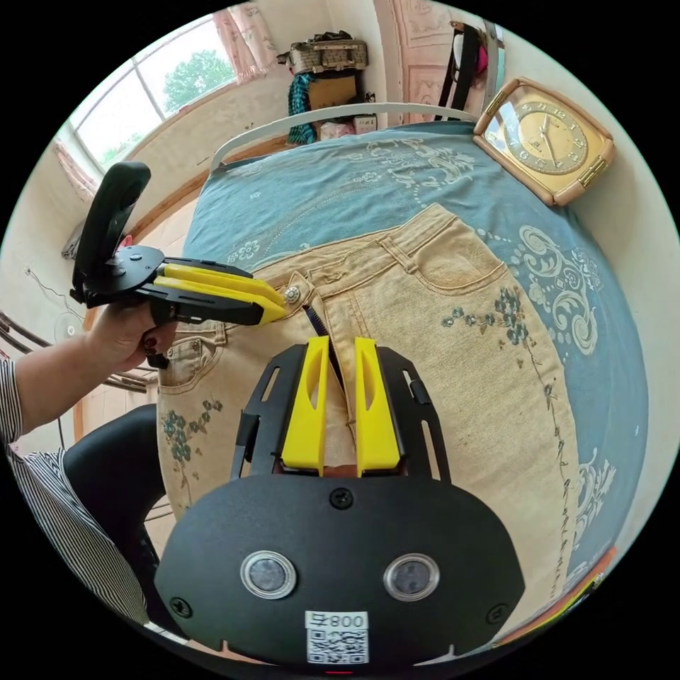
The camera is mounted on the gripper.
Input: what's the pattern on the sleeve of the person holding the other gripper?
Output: It has thin dark and light stripes.
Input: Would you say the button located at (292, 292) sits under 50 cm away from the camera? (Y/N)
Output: Y
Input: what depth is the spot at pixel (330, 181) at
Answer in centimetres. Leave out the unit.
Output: 32
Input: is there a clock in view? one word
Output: Yes
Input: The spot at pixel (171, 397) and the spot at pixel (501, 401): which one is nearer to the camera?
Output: spot at pixel (501, 401)
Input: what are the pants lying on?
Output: They're laid out on a bed with a blue patterned cover.
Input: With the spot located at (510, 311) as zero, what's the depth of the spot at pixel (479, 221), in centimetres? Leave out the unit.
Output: 6
